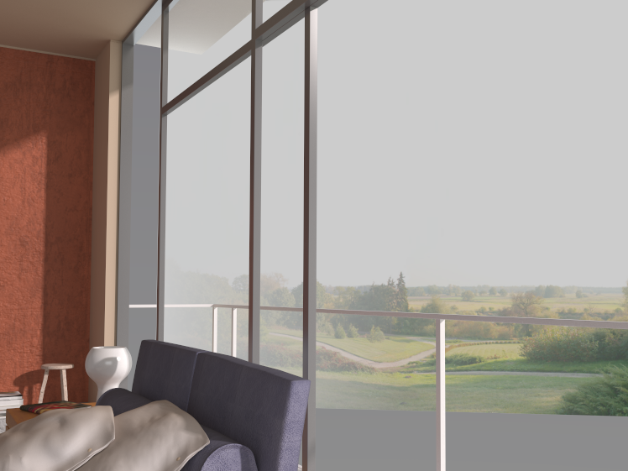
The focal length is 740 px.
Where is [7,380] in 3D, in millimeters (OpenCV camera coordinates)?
(-2412, 1149, 6011)

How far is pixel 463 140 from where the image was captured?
72.6 ft

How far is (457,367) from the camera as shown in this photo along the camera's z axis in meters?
21.7

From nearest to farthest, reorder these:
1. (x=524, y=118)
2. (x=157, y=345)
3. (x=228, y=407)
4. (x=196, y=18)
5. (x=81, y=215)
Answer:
(x=228, y=407) → (x=157, y=345) → (x=196, y=18) → (x=81, y=215) → (x=524, y=118)

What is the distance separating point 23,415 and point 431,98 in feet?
65.3

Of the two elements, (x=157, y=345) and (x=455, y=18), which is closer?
(x=157, y=345)

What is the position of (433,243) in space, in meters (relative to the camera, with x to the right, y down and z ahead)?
(3.58, 0.25, 22.09)

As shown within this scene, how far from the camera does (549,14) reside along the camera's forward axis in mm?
21855

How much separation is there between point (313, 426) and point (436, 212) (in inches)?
769

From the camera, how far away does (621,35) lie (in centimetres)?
2135

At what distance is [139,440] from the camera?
228 centimetres

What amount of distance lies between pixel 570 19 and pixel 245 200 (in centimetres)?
1117

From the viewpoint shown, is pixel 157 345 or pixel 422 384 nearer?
pixel 157 345

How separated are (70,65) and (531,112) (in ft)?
58.0

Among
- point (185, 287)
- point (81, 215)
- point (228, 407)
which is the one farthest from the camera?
point (185, 287)

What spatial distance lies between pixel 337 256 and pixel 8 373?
55.7ft

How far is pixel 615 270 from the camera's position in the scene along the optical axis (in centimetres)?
2089

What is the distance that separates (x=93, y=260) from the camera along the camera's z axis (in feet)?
20.6

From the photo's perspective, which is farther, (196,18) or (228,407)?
(196,18)

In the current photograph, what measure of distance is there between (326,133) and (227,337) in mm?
7048

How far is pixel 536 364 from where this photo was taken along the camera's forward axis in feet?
69.5

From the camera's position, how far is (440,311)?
21896mm

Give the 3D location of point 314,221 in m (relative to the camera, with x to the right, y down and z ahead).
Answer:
(0.00, -0.06, 3.07)
